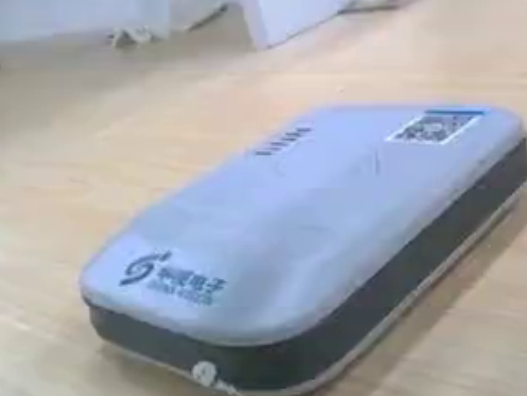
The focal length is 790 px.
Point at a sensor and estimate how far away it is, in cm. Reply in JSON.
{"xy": [310, 232], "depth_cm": 19.5}
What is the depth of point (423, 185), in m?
0.206
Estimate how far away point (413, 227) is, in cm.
19.5
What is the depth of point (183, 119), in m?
0.437
